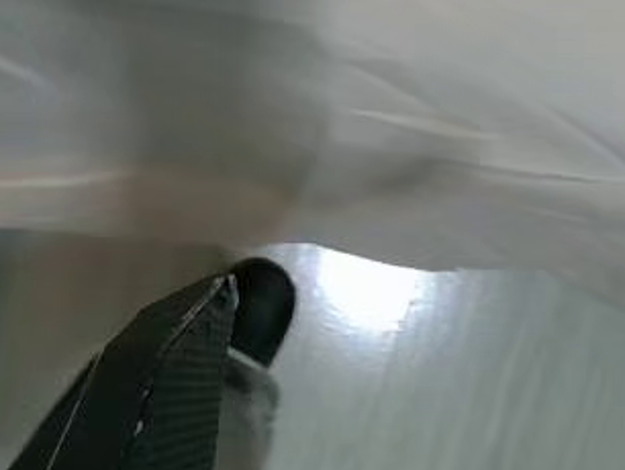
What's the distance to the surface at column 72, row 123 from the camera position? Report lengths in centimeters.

about 28 cm

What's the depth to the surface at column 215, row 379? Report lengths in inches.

about 4 in

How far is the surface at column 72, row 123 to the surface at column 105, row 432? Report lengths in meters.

about 0.22 m

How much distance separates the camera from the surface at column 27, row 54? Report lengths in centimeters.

about 25 cm

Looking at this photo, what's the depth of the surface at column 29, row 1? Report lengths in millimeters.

about 231 mm

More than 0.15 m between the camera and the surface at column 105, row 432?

no

